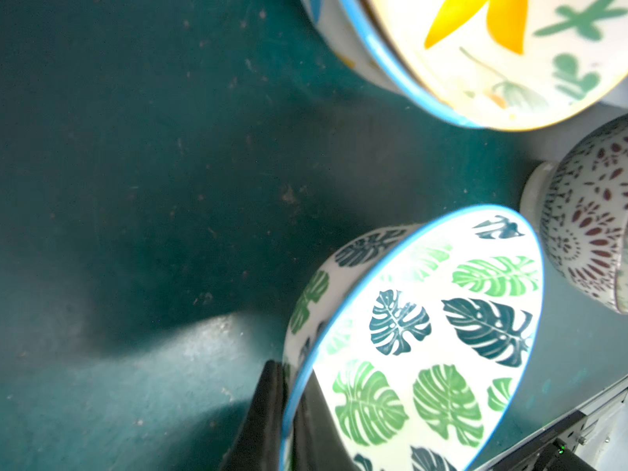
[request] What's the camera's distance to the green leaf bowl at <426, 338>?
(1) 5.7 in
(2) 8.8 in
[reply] (1) 5.7 in
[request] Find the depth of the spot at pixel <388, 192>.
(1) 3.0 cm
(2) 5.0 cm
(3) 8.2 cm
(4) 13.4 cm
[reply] (4) 13.4 cm
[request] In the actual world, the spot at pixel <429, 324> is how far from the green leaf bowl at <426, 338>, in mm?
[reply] 7 mm
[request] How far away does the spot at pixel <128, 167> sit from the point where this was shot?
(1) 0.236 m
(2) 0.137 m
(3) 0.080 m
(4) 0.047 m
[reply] (3) 0.080 m
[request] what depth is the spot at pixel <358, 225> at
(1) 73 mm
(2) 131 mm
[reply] (2) 131 mm
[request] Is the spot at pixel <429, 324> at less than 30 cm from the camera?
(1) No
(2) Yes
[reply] (2) Yes
